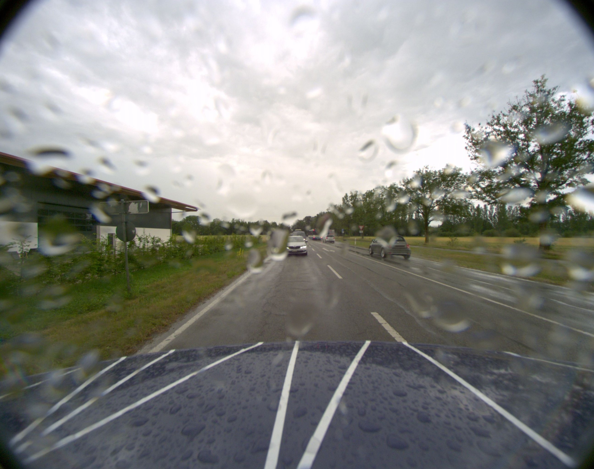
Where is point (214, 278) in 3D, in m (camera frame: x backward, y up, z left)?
(-8.01, -1.61, 3.22)

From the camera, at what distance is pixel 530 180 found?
15526 millimetres

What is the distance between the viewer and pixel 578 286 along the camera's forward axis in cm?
700

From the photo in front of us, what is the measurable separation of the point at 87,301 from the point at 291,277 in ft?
20.1

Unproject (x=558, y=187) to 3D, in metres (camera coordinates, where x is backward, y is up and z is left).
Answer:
(-14.82, 3.52, -18.49)

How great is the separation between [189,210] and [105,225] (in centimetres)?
1440

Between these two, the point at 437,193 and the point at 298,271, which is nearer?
the point at 298,271

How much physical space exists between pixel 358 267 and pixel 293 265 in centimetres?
325

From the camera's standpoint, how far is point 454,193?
28.3m

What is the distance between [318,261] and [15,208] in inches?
1017

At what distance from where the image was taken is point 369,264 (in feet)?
35.6

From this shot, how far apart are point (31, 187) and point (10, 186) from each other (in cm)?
142

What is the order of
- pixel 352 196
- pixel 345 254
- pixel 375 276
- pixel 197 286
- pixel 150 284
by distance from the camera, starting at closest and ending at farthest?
pixel 197 286
pixel 375 276
pixel 150 284
pixel 345 254
pixel 352 196

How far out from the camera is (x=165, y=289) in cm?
724

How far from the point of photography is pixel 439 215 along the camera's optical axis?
28730 millimetres

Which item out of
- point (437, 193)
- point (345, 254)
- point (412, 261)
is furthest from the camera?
point (437, 193)

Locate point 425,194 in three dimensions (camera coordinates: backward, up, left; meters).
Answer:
(-29.74, 6.10, -18.19)

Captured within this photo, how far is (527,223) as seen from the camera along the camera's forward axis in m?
16.4

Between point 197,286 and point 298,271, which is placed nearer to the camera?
point 197,286

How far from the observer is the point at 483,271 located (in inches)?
349

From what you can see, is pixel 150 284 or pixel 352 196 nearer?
pixel 150 284

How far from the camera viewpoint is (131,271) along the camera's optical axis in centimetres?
946

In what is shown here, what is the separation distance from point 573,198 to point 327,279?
737 inches
